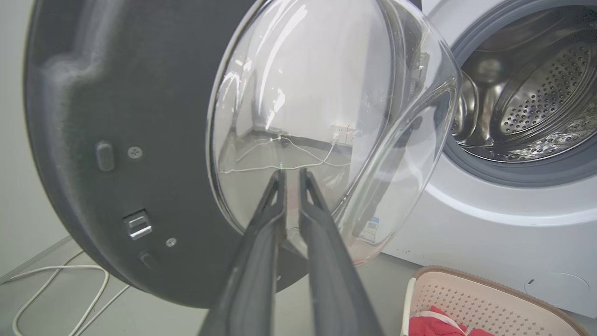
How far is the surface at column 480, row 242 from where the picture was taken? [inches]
20in
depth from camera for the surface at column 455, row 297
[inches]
19in
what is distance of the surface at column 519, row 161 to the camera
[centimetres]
44cm
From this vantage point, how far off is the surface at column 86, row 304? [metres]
0.60m
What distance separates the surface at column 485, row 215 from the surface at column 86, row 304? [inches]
41in
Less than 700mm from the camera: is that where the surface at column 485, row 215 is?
Yes
